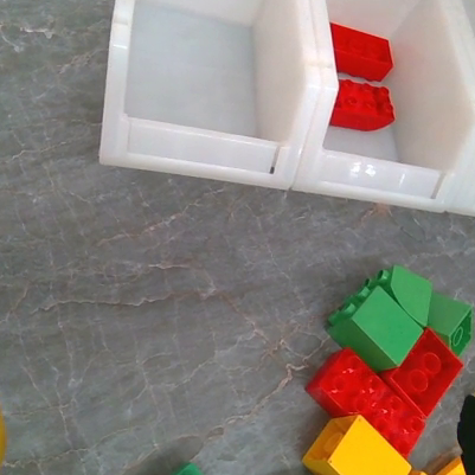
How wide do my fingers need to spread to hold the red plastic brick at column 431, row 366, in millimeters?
It's about 30 mm across.
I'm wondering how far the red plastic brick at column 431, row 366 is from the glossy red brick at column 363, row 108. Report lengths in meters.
About 0.196 m, straight-line.
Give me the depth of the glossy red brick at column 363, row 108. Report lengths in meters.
0.358 m.
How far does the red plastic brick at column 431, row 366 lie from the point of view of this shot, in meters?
It's about 0.283 m away.
